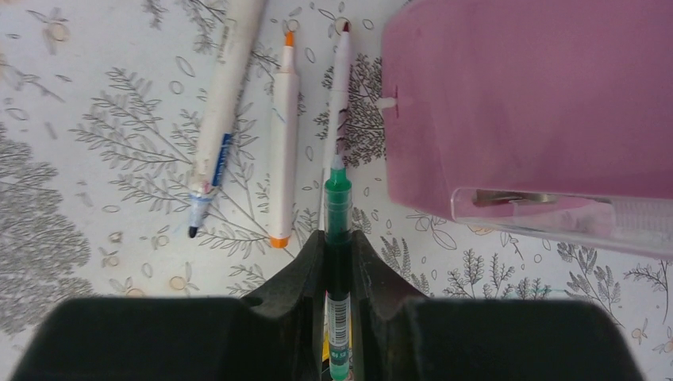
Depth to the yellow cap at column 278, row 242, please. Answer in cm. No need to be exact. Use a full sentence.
The yellow cap at column 278, row 242 lies at roughly 19 cm from the camera.
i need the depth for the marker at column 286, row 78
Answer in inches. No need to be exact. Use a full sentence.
The range from the camera to the marker at column 286, row 78 is 7 in.
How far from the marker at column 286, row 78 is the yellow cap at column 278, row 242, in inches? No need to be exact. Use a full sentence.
Measured in 3D, the distance from the yellow cap at column 278, row 242 to the marker at column 286, row 78 is 3 in.
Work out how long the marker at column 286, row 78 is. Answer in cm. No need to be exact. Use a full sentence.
The span of the marker at column 286, row 78 along its longest direction is 11 cm.
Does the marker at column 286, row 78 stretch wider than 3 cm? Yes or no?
No
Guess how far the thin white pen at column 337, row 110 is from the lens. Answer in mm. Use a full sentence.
Relative to the camera, the thin white pen at column 337, row 110 sits at a depth of 178 mm.
